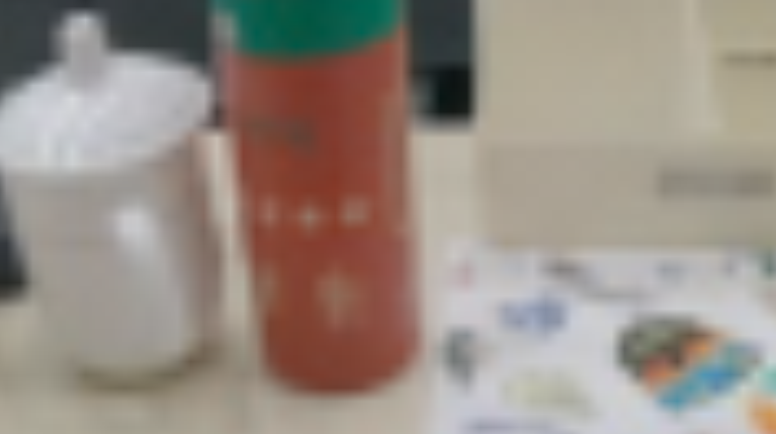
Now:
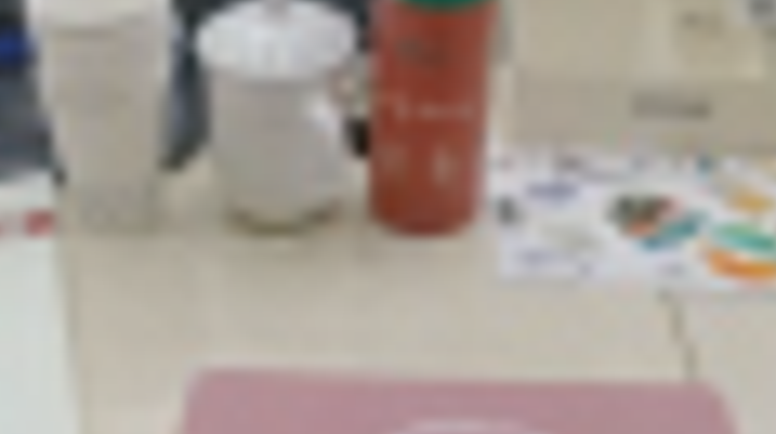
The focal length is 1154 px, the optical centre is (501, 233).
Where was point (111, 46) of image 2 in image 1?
out of view
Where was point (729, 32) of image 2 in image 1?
out of view
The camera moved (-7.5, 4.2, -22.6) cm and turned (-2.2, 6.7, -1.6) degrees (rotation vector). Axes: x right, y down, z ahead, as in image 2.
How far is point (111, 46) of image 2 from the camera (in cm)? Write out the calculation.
In image 1: out of view, so can't triangulate
Estimated depth ≈ 56.3 cm
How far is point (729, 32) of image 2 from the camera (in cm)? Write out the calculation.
In image 1: out of view, so can't triangulate
Estimated depth ≈ 76.2 cm
